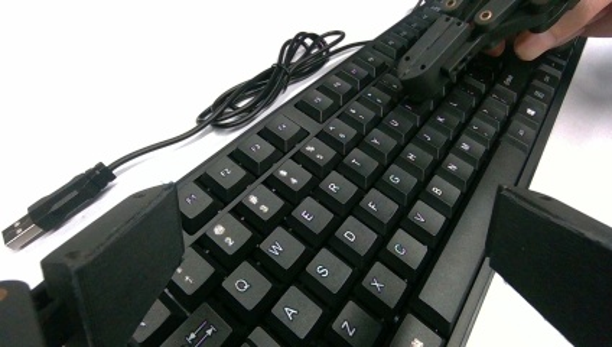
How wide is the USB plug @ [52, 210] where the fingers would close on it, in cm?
1.3 cm.
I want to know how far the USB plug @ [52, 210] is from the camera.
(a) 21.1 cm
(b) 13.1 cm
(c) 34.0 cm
b
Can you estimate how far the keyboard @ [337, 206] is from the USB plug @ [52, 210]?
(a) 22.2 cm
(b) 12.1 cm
b
